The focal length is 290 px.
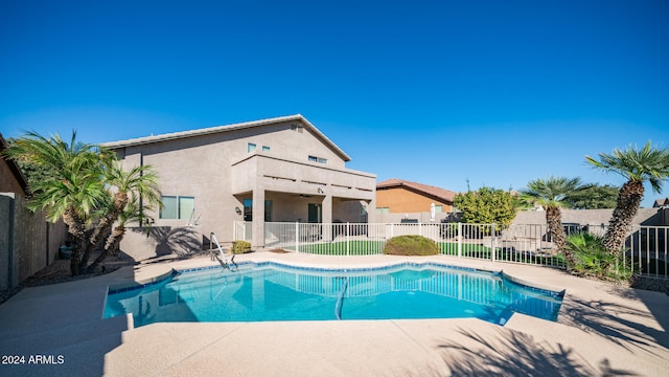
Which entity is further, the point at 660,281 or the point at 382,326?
the point at 660,281

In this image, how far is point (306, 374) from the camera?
3.42 metres

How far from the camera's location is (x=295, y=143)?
71.4 feet

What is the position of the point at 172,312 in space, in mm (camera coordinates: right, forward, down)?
(-3936, 7016, 3019)

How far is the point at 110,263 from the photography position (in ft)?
39.1

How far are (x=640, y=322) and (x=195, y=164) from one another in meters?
18.2

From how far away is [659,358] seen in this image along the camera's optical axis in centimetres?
385

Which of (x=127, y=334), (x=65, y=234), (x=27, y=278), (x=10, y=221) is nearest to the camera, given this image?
(x=127, y=334)

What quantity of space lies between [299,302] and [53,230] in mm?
11780

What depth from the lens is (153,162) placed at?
15445 mm

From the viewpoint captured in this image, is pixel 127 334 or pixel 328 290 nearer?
pixel 127 334

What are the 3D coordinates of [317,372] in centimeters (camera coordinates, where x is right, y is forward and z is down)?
(-21, 347, 221)

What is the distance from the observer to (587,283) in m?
8.03

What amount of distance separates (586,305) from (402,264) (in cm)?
678

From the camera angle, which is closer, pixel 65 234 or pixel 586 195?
pixel 586 195

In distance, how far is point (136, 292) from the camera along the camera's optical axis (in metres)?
8.38

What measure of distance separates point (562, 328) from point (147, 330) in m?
6.96

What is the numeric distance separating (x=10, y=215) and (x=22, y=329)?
398 centimetres

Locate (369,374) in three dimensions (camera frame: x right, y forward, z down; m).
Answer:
(0.42, 3.44, 2.22)

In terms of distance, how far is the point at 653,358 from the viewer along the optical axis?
12.6 feet

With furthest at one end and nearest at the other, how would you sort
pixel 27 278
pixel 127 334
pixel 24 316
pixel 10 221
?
pixel 27 278 > pixel 10 221 > pixel 24 316 > pixel 127 334

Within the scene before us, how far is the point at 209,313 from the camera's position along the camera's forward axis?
6.91 meters

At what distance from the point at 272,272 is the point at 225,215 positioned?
24.3ft
